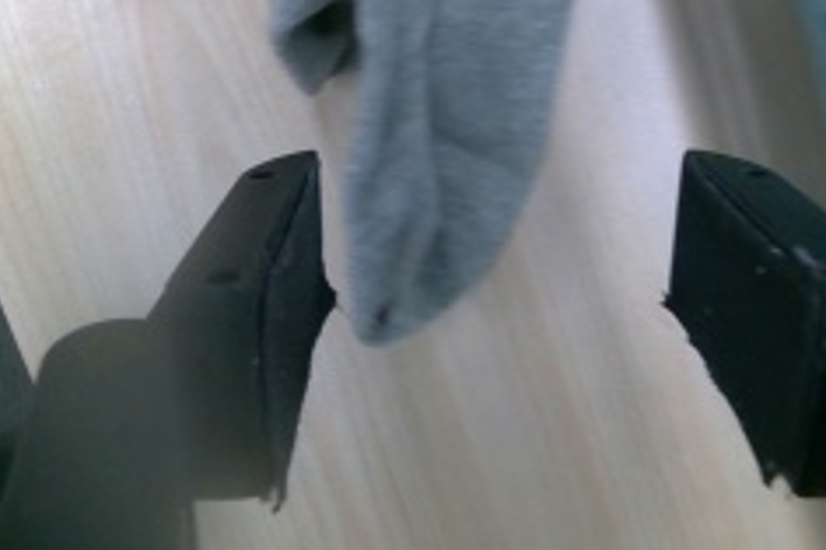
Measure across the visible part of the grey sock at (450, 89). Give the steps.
Real span: about 6.5 cm
Opposite edges: (275, 49), (551, 113)
Span in pixels = sqrt((551 - 275)^2 + (113 - 49)^2) = 283 px
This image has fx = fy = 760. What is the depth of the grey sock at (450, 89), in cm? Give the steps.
Distance = focal length * real span / span in pixels = 760 * 6.5 / 283 = 17.5 cm
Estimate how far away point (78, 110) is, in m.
0.19
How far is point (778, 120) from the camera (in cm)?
17.5
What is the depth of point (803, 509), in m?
0.19
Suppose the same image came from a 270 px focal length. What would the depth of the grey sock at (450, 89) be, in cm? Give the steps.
Distance = focal length * real span / span in pixels = 270 * 6.5 / 283 = 6.2 cm
